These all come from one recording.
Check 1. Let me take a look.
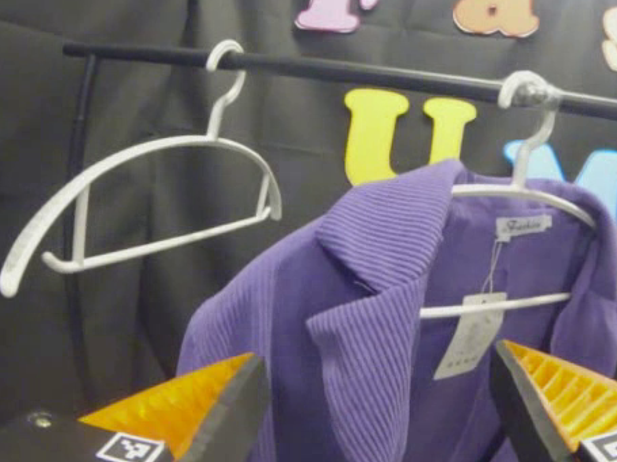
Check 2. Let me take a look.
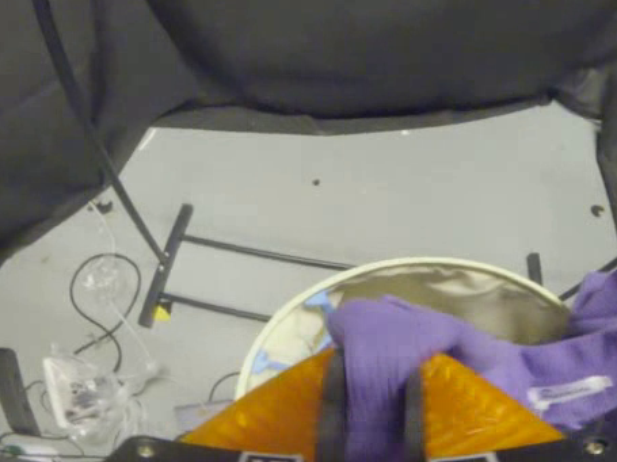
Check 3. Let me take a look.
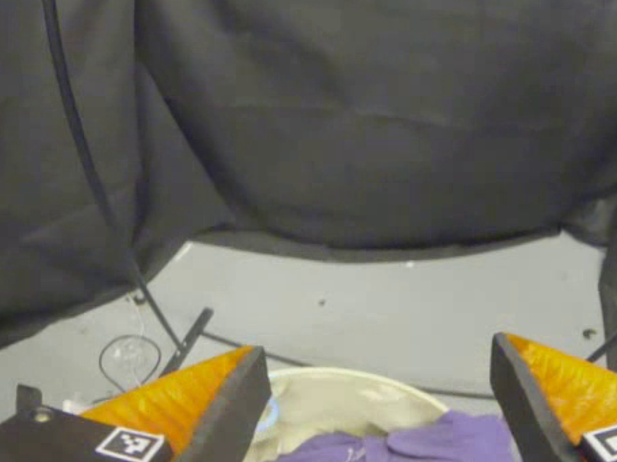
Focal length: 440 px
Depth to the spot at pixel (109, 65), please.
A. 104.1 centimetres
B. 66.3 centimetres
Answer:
A
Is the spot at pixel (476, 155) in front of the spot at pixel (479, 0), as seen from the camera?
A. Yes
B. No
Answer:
B
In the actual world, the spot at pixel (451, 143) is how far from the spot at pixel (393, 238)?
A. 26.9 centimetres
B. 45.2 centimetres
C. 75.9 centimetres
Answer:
B
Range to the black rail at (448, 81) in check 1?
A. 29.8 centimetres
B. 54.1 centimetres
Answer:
A
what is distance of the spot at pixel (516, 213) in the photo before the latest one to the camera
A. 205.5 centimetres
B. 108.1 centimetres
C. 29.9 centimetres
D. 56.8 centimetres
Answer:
B
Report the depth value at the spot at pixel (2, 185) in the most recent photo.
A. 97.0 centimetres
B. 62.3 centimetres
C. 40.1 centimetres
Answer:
A
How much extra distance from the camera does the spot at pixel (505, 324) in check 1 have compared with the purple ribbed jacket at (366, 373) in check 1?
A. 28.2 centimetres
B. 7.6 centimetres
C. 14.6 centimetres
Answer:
C
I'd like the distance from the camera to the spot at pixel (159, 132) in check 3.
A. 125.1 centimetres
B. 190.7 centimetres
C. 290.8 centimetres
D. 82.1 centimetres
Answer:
A
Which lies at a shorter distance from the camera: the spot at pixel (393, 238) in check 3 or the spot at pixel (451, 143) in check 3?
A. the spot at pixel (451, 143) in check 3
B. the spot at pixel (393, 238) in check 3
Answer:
A
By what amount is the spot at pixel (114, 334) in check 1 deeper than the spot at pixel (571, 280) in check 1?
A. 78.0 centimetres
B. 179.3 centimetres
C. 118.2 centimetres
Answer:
A
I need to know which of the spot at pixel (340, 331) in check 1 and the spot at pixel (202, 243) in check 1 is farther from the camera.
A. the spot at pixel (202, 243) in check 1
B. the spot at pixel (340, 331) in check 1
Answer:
A
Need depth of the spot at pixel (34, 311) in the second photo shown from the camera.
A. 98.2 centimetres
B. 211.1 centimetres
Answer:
A
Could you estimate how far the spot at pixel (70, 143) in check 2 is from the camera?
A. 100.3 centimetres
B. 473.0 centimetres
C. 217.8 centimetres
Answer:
A
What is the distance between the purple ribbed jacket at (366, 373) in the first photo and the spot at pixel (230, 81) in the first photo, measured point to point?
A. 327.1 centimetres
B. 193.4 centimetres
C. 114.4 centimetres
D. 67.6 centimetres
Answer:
C
